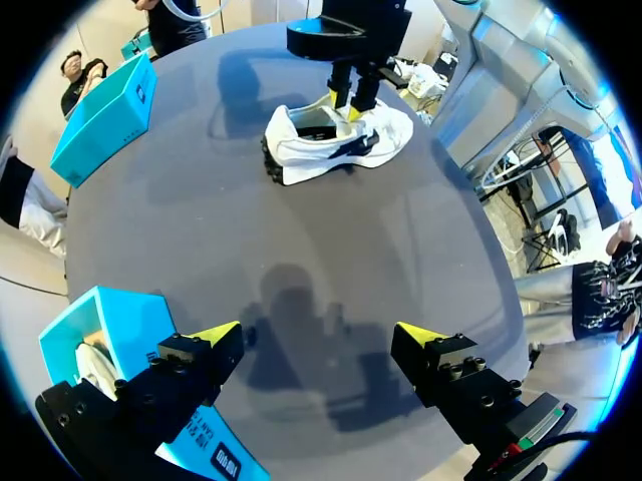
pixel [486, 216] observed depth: 369mm
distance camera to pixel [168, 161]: 316mm
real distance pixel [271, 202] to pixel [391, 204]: 198mm
